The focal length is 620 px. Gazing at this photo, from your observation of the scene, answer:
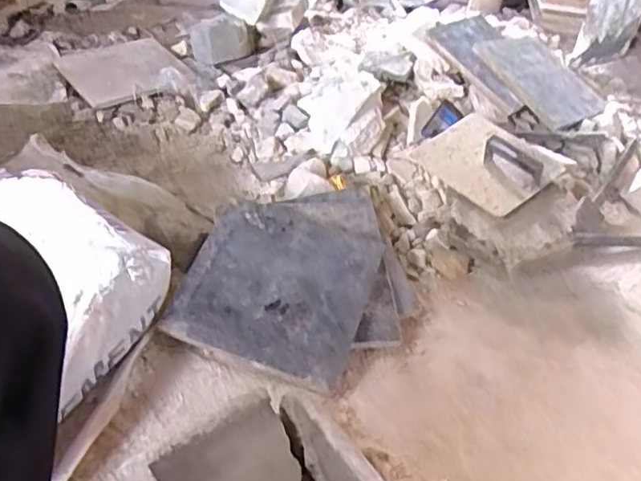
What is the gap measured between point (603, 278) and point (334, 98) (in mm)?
554

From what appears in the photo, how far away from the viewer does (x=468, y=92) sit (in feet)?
4.03

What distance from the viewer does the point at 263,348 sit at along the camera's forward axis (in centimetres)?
80.5

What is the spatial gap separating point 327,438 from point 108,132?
2.696 feet

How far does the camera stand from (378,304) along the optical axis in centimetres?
88.6

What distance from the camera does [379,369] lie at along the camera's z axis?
837 millimetres

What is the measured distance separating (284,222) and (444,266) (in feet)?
0.86

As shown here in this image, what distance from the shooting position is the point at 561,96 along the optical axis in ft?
4.18

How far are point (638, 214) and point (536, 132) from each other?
0.795ft

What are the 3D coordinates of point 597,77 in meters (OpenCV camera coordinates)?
(0.661, -0.389, 1.500)

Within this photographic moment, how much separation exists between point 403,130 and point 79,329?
697 mm

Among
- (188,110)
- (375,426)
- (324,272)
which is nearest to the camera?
(375,426)

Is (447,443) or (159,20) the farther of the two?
(159,20)

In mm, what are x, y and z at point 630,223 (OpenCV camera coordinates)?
(551, -30, 1115)

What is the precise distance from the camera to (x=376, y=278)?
35.68 inches

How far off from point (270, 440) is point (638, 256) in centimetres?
74.3

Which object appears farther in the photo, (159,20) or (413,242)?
(159,20)

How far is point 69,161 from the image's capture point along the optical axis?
1.11 meters

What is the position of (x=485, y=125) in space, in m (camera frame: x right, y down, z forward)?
(0.279, -0.194, 1.058)

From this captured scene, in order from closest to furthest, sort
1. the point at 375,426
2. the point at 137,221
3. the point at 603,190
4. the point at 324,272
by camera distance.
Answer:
1. the point at 375,426
2. the point at 324,272
3. the point at 137,221
4. the point at 603,190

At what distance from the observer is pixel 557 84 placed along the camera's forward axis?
4.247 ft

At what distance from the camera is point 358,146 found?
3.608 ft

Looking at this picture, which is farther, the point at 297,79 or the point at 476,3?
the point at 476,3
